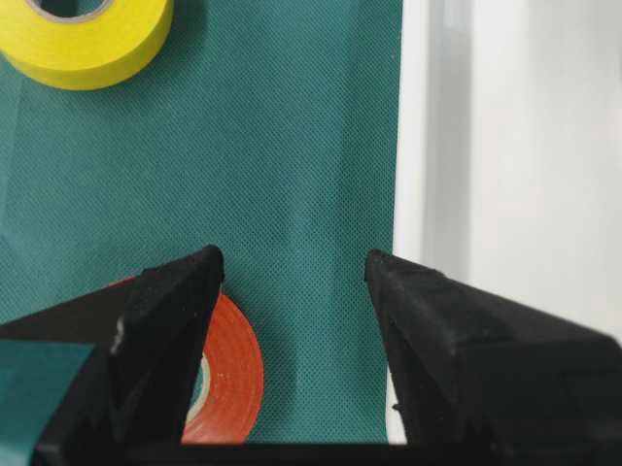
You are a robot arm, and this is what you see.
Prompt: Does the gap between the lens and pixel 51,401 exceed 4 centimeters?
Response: yes

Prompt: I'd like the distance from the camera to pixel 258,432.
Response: 23.7 centimeters or so.

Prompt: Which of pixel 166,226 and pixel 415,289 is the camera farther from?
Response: Pixel 166,226 is farther.

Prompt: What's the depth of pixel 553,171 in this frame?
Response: It's about 26.6 centimeters away.

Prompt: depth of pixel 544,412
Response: Close to 7.9 centimeters.

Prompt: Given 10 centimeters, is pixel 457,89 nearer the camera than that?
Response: no

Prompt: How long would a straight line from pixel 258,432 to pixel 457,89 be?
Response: Just about 16.1 centimeters.

